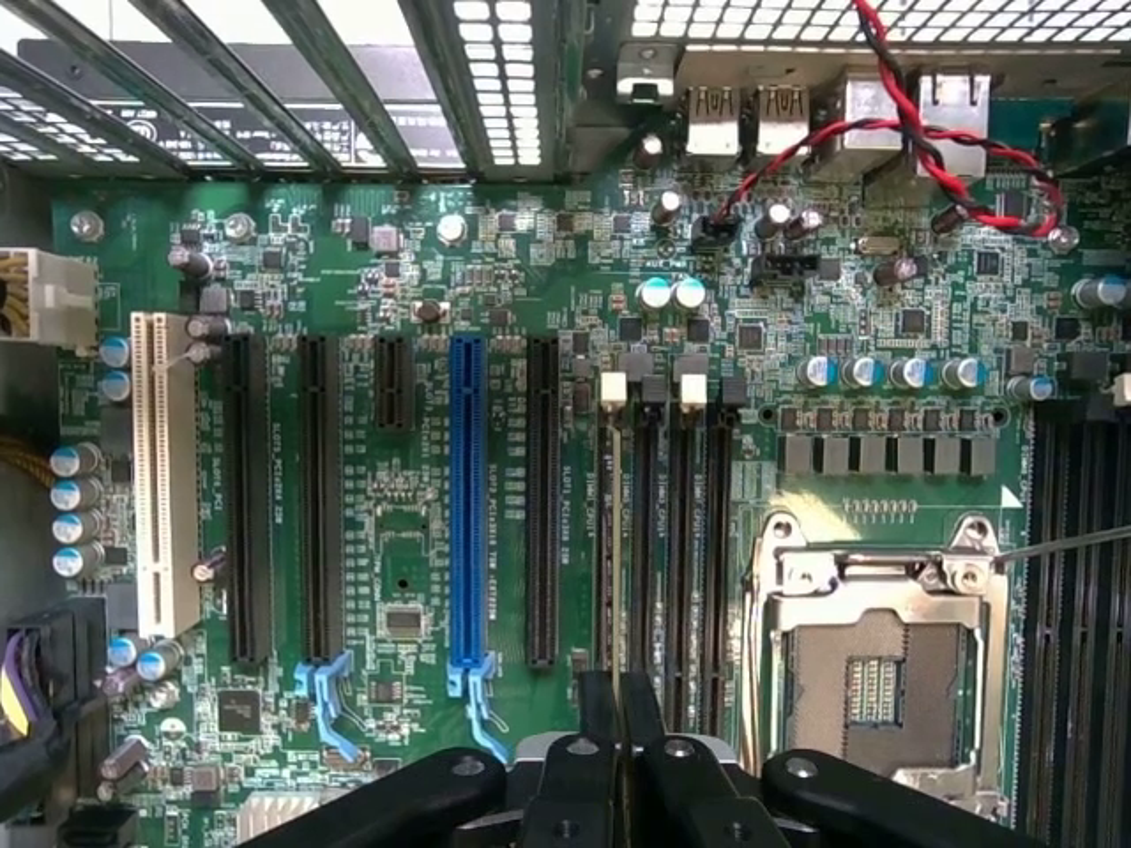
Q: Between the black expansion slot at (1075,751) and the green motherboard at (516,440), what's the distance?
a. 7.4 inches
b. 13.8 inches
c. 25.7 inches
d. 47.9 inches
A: a
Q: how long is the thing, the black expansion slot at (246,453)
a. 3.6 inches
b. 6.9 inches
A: a
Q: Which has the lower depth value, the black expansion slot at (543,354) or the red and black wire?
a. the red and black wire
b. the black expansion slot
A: a
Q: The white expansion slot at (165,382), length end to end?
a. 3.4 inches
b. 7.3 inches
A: a
